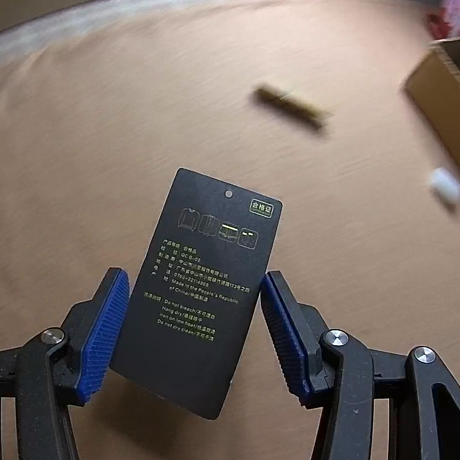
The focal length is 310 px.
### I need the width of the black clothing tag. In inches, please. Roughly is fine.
2

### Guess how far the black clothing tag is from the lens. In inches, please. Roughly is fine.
5

